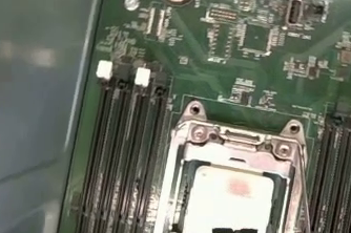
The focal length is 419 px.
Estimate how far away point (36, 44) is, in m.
0.170
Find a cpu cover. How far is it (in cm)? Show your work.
Location: (235, 143)
Edges: (162, 186), (299, 210)
Apparent span = √((299 - 162)² + (210 - 186)²) = 139 px
Physical span ≈ 7.6 cm
Depth = focal length · physical span / apparent span = 419 · 7.6 / 139 = 22.9 cm
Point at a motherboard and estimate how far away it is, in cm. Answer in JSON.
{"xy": [319, 39], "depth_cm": 23.2}
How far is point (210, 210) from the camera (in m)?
0.222
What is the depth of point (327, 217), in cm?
22.7
